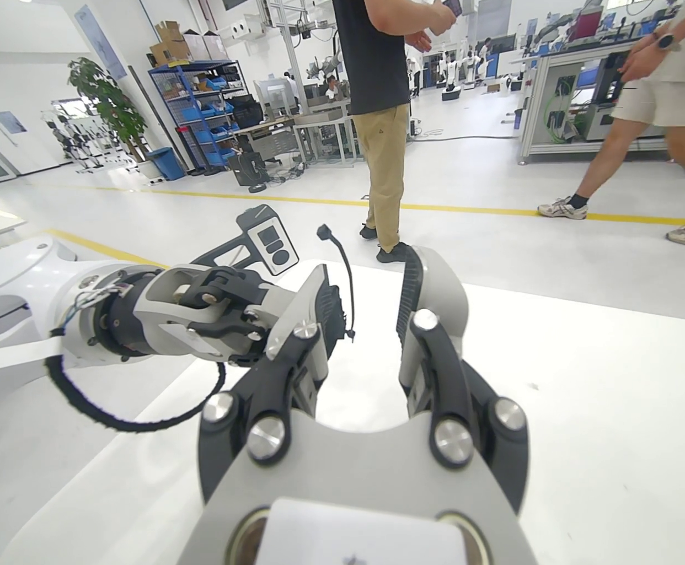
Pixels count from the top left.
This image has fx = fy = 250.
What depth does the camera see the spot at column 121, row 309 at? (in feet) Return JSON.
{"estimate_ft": 0.6}
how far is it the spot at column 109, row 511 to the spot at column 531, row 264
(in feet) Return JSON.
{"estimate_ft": 6.1}
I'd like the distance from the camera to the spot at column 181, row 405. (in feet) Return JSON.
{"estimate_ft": 1.4}
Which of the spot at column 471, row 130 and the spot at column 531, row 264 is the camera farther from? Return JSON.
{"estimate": "spot at column 471, row 130"}
